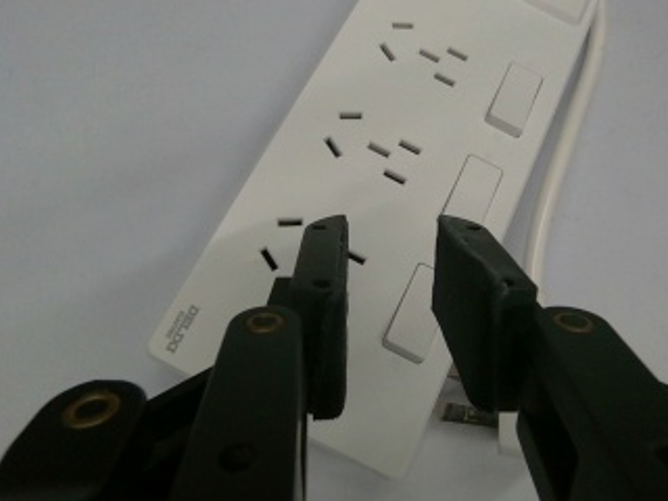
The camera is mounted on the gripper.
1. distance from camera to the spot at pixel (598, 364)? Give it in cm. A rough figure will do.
6 cm.
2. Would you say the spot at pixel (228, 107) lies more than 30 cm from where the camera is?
No.
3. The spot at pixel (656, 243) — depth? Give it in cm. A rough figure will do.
18 cm.
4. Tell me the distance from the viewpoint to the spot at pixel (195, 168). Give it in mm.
176 mm.
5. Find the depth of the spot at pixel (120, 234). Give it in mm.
169 mm.
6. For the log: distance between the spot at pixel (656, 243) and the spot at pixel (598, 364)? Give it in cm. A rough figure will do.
15 cm.
